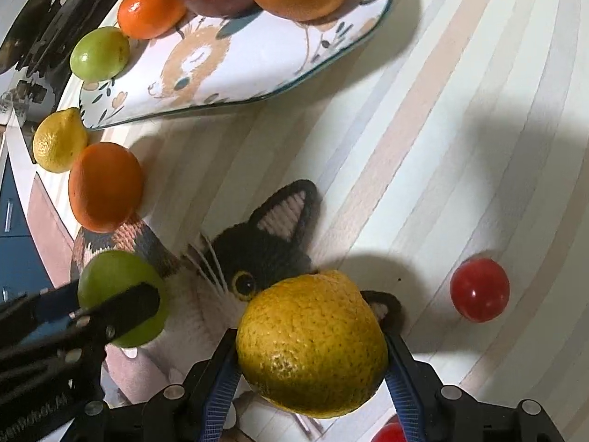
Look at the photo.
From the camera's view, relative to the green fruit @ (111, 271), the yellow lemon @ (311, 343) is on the right.
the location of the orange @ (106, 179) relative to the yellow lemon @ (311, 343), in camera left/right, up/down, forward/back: 12.8 centimetres to the left, 7.6 centimetres up and 5.7 centimetres forward
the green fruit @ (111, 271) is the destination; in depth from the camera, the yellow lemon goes farther
